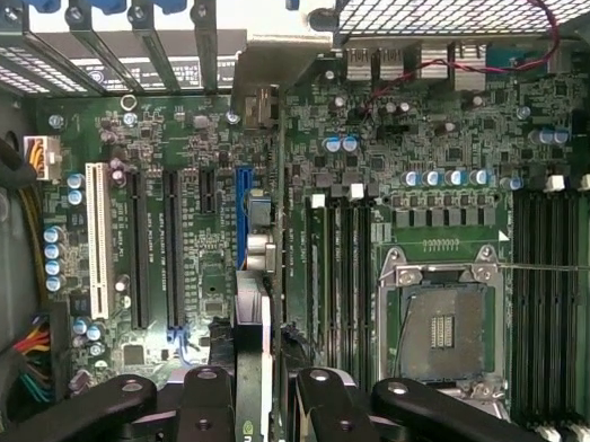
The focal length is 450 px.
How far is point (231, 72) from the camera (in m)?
0.21
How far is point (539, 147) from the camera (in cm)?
25.9
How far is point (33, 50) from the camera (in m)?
0.16
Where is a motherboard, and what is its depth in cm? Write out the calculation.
Pixel: (419, 192)
Edge pixels: (47, 246), (579, 241)
Span in pixels = √((579 - 47)² + (246 - 241)²) = 532 px
True span ≈ 30.7 cm
Distance = focal length · true span / span in pixels = 450 · 30.7 / 532 = 26.0 cm
